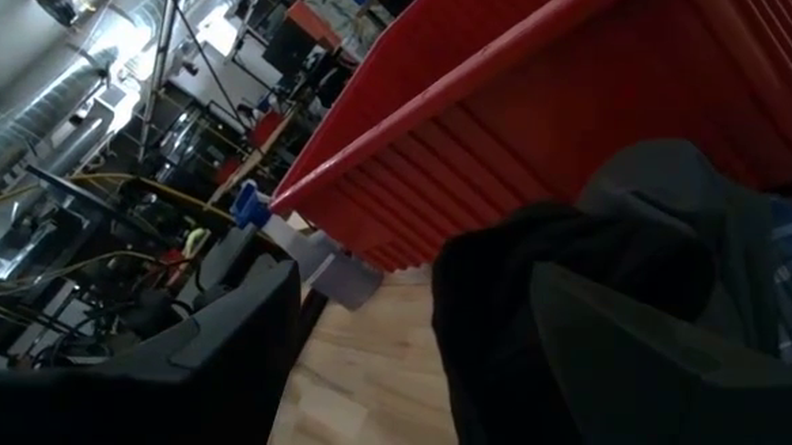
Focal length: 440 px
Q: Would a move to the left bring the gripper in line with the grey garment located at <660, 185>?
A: no
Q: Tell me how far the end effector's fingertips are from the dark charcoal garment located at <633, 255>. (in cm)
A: 9.6 centimeters
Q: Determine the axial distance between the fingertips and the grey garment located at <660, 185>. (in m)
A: 0.101 meters
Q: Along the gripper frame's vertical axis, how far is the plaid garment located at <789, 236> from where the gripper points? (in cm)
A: down by 3.0 centimeters
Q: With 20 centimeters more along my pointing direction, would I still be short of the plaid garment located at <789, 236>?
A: no
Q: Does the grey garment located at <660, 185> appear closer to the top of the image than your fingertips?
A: yes
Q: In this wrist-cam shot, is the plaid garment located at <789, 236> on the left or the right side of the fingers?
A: right
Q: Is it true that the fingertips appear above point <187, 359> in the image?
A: yes
